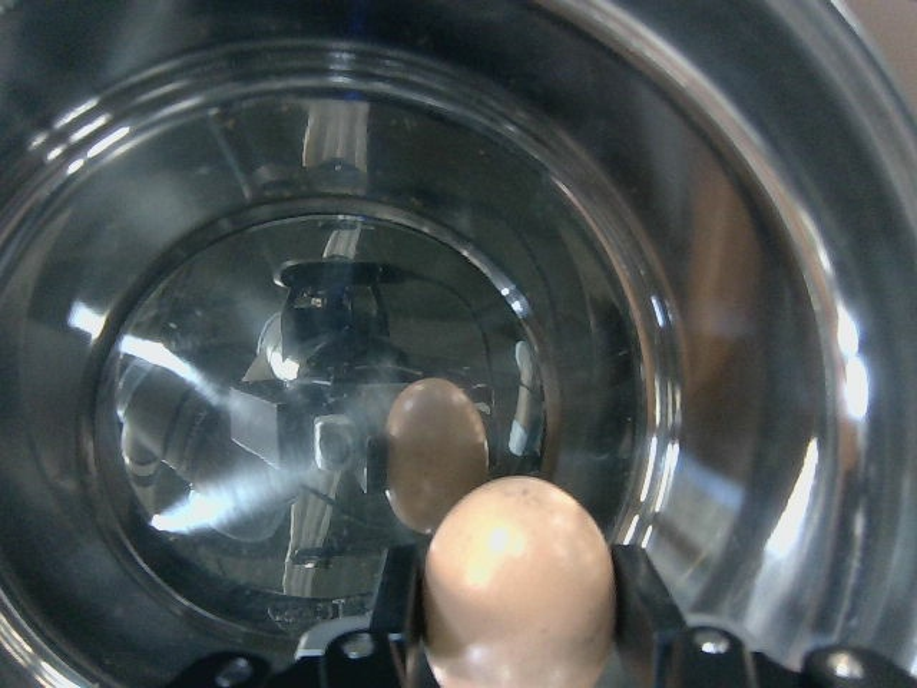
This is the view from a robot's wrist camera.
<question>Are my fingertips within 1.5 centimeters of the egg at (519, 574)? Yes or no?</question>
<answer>No.</answer>
